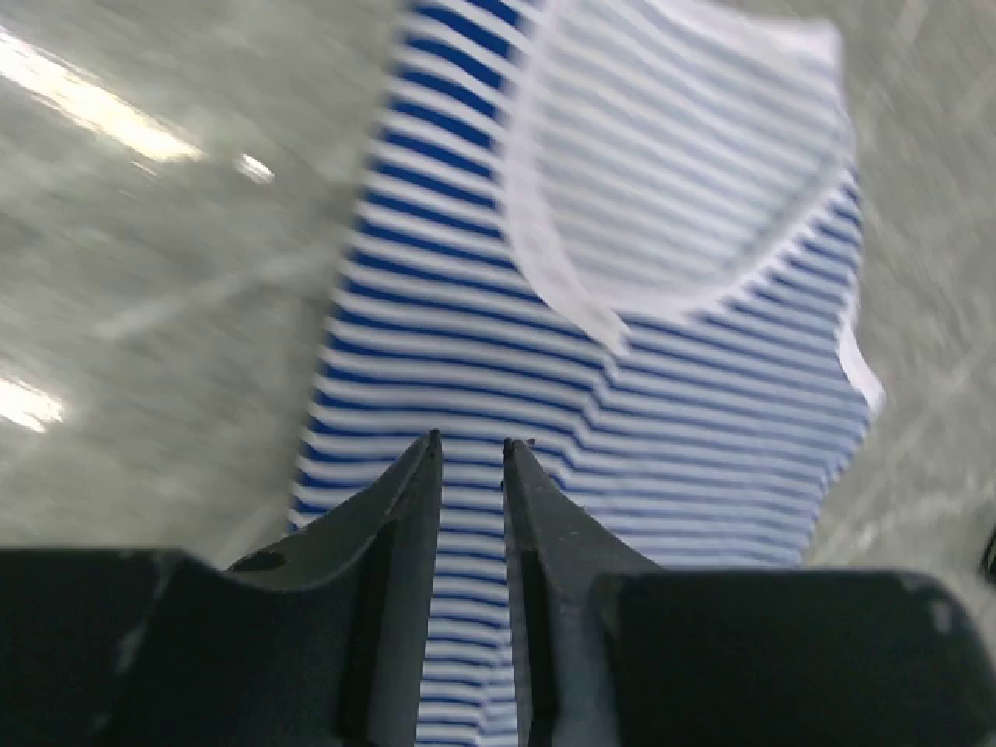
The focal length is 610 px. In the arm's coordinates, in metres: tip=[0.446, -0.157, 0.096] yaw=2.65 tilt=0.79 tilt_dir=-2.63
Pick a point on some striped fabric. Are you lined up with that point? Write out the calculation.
Striped fabric: at (585, 154)
Where the gripper would land if lowered straight down: (374, 379)
Error right in the picture ≈ 0.083 m
Error up in the picture ≈ 0.080 m
Picture right, in the arm's axes = (cos(yaw), sin(yaw)) = (cos(2.65), sin(2.65)) = (-0.882, 0.472)
Picture up, in the arm's axes = (-sin(yaw), cos(yaw)) = (-0.472, -0.882)
Move = error right × picture right + error up × picture up = 0.083 × (-0.882, 0.472) + 0.080 × (-0.472, -0.882) = (-0.111, -0.031) m
New position = tip + move = (0.446, -0.157) + (-0.111, -0.031) = (0.335, -0.188) m
Length of the move = √((-0.111)² + (-0.031)²) = 0.115 m
Lined up (within 0.02 m)? 0.115 ≥ 0.02, so no
